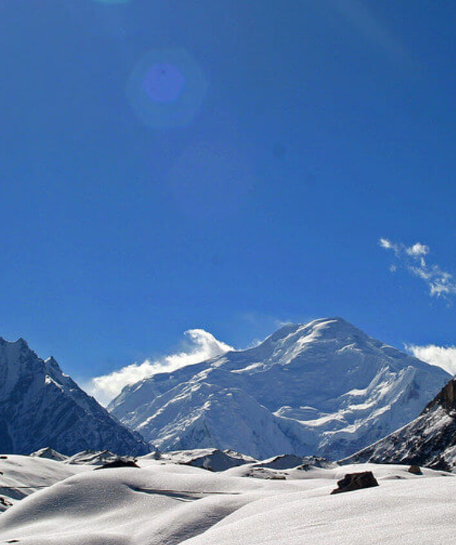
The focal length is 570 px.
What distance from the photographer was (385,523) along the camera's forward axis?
44.0ft

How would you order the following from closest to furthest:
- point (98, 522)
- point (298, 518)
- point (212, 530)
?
point (298, 518) < point (212, 530) < point (98, 522)

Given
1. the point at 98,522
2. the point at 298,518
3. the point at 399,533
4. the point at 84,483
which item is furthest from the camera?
the point at 84,483

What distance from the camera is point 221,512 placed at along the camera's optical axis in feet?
82.2

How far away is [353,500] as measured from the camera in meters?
17.7

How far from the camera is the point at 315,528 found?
14.8 meters

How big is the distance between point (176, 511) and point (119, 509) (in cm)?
506

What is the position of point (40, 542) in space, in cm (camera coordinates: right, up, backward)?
(-709, -1030, -2138)

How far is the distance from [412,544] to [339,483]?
55.9 ft

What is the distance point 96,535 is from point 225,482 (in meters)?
15.6

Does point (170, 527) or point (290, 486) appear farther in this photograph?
point (290, 486)

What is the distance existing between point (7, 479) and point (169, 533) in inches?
2316

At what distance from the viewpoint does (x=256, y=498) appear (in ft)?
90.9

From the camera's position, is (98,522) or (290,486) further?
(290,486)

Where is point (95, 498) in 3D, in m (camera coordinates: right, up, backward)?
(-7.34, -12.55, -31.14)

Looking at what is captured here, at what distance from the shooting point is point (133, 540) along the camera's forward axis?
23.2 m

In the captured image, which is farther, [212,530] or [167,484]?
[167,484]

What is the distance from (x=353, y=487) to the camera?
25.8 m

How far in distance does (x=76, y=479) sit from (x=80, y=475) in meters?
0.98

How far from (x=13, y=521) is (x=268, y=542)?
2024 cm

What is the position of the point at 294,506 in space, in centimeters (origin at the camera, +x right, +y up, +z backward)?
(235, -836, -1977)

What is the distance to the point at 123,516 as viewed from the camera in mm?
27691

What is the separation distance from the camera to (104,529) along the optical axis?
85.0ft
